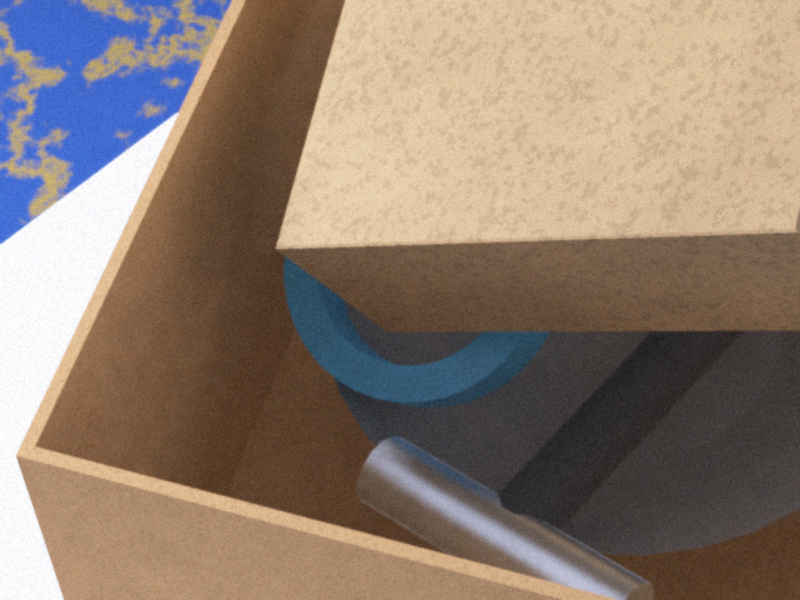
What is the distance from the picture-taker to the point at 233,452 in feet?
3.05

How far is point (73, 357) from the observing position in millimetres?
714

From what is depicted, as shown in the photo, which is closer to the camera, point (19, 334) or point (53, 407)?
point (53, 407)

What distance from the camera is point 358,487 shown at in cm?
79.7

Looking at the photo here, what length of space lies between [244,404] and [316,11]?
0.16m

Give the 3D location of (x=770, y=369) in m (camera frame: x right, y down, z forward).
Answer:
(0.143, 0.027, 0.869)

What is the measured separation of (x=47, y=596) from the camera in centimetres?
91.3

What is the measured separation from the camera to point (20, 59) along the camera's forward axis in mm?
2243

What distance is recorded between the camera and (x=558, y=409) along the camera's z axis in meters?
0.86

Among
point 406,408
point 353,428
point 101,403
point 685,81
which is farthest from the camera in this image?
point 353,428

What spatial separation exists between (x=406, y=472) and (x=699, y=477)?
0.395 feet

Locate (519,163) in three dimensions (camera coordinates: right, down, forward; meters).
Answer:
(0.037, -0.043, 0.703)

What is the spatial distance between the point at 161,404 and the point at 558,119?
200 mm

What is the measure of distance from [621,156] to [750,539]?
282 mm

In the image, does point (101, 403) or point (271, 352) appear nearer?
point (101, 403)

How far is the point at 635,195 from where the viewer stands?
673 mm

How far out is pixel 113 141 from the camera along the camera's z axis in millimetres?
2178

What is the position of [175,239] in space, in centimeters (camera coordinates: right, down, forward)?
(-7.8, -2.1, 78.5)

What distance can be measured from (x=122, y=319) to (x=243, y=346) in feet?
0.52

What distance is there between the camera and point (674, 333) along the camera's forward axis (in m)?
0.82

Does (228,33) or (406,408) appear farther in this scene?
(406,408)

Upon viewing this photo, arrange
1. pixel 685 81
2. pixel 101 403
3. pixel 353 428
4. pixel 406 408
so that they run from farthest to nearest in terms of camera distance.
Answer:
pixel 353 428, pixel 406 408, pixel 101 403, pixel 685 81

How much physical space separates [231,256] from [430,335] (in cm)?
8.5
